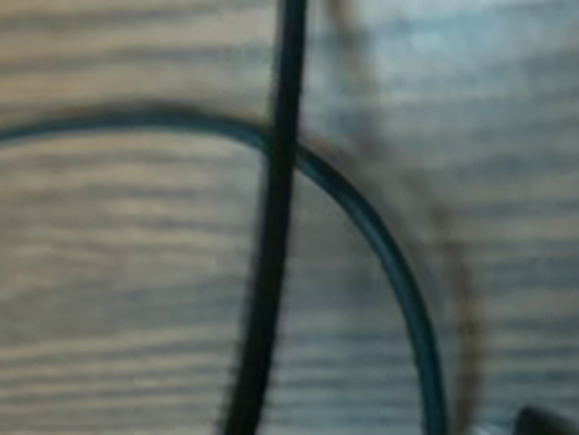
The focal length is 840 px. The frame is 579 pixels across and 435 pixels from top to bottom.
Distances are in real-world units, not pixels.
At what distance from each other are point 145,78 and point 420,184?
57mm

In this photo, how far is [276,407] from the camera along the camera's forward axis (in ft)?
0.563

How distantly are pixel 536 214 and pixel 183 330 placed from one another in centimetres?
7.4

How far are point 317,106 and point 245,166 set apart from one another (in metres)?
0.019

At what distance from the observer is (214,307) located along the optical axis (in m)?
0.169

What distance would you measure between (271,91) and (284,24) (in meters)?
0.013

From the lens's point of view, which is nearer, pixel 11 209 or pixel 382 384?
pixel 382 384

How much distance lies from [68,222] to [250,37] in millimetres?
59

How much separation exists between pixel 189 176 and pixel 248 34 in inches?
1.21

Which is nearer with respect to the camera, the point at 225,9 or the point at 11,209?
the point at 225,9

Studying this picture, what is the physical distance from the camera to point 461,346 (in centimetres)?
15.4

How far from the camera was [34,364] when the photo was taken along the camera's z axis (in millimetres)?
191

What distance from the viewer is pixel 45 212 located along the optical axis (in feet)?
0.585

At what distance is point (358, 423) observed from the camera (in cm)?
16.5

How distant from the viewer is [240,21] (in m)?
0.151

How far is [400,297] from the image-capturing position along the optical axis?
15.2 centimetres

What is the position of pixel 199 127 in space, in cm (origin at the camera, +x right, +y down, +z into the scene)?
(-1.7, -1.7, 15.9)

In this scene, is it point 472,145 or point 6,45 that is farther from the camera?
point 6,45

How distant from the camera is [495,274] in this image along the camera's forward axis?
0.485ft

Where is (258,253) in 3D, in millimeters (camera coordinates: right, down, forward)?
(-6, 7, 159)

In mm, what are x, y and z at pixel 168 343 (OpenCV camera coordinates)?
(-26, 26, 176)
